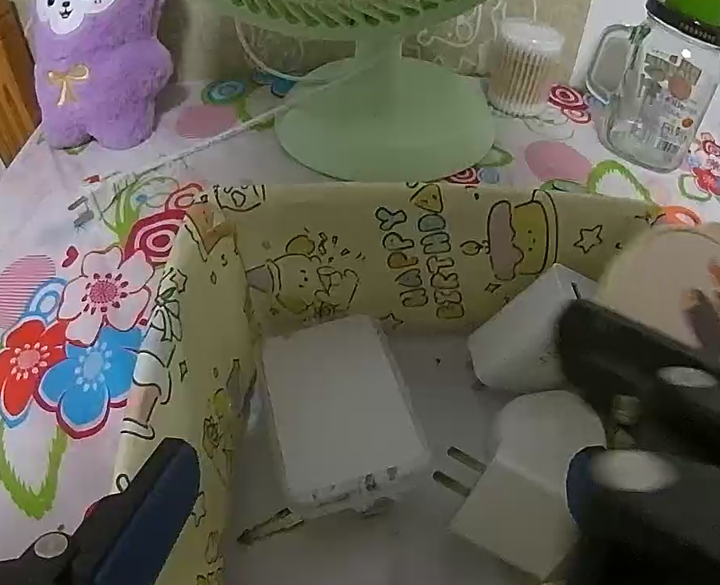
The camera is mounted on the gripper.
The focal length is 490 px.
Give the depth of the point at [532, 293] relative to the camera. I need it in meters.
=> 0.19 metres
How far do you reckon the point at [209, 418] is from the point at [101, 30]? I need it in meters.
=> 0.31 metres
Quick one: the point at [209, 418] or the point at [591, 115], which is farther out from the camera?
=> the point at [591, 115]
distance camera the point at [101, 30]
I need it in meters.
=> 0.30 metres
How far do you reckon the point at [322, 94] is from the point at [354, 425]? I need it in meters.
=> 0.28 metres
